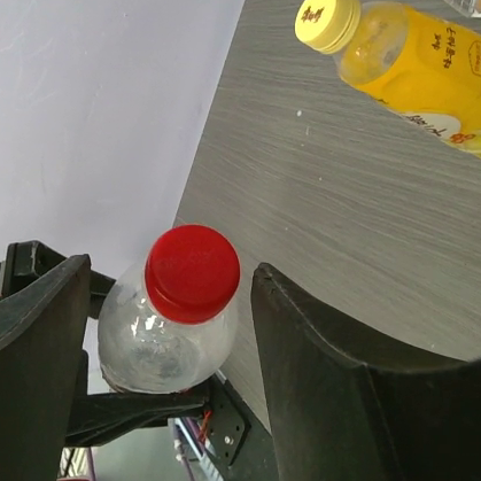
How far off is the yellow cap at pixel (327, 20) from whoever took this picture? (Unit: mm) Approximately 224 mm.
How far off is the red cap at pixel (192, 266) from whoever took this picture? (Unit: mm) Approximately 139 mm.
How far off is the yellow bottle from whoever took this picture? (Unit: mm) Approximately 246 mm.
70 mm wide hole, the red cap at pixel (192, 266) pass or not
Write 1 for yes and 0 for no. 1
